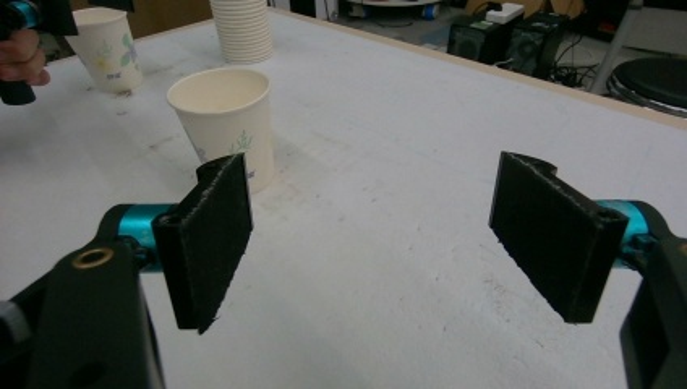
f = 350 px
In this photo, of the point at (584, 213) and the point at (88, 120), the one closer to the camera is the point at (584, 213).
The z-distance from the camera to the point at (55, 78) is 46.4 centimeters.
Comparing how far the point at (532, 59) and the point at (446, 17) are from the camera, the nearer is the point at (532, 59).
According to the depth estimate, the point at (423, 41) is 240.3 centimeters from the camera.
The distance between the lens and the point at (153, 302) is 21.2 centimeters.
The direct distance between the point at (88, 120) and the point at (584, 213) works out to 45.4 centimeters.
